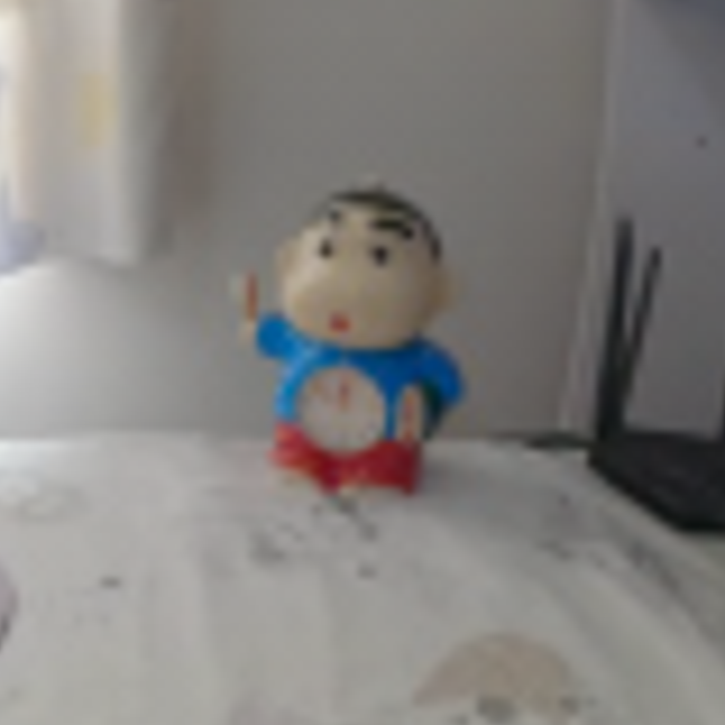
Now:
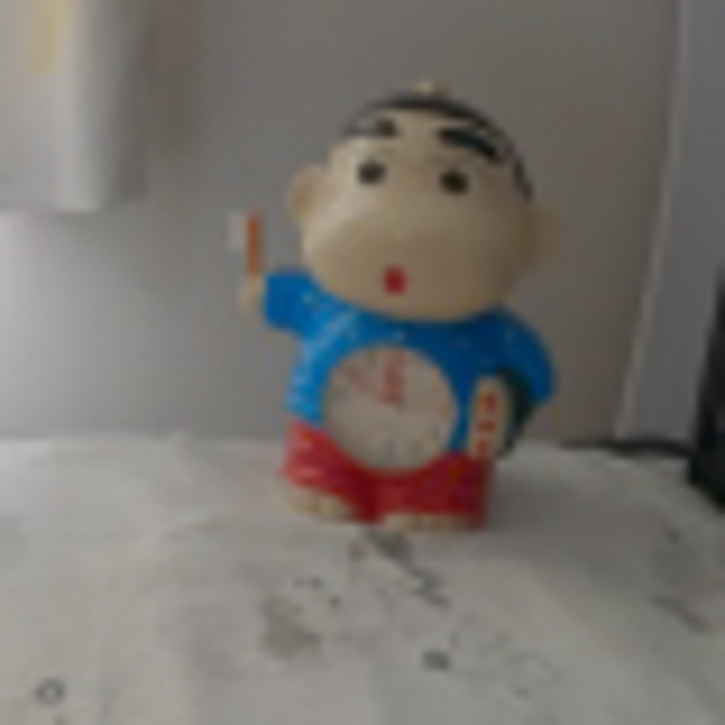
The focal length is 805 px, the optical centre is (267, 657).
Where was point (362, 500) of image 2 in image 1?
[325, 474]
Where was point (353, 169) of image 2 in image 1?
[314, 246]
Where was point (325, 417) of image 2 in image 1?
[299, 417]
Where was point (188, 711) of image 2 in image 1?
[200, 592]
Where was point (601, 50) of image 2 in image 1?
[538, 118]
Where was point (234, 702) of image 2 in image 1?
[230, 588]
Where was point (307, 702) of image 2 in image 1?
[277, 589]
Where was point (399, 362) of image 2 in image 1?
[347, 378]
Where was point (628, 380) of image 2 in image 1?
[565, 391]
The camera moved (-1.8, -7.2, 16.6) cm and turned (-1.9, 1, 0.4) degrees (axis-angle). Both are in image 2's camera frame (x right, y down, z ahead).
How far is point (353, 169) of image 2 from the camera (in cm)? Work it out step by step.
Match in image 1: (314, 246)
Lens distortion: too large to triangulate
Depth ≈ 30.8 cm
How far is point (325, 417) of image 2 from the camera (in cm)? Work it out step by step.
Match in image 1: (299, 417)
Lens distortion: too large to triangulate
Depth ≈ 38.7 cm
